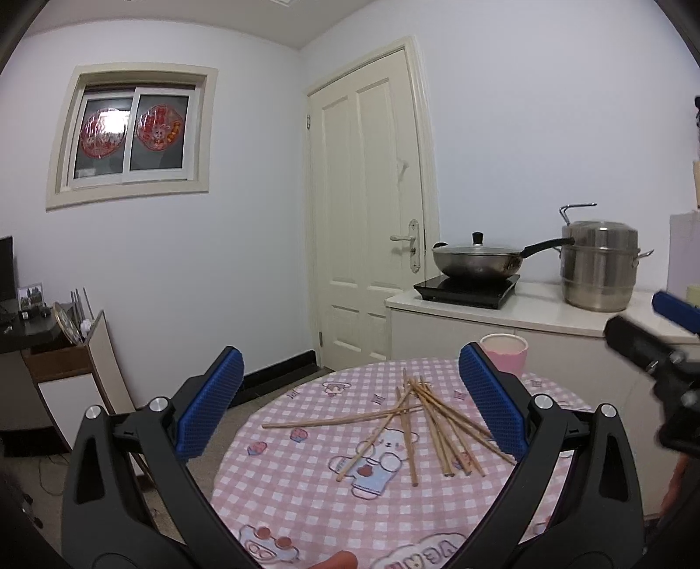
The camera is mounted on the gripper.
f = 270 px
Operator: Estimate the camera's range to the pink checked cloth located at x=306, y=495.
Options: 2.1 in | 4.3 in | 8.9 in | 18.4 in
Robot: 8.9 in
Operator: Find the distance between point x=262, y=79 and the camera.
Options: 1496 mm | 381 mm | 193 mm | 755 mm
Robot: 1496 mm
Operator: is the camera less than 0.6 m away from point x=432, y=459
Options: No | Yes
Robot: Yes
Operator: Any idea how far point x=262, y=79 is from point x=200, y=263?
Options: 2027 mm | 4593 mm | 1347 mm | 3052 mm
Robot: 1347 mm
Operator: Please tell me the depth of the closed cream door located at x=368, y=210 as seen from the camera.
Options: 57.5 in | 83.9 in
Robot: 57.5 in
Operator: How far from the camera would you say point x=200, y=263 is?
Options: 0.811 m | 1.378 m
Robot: 1.378 m
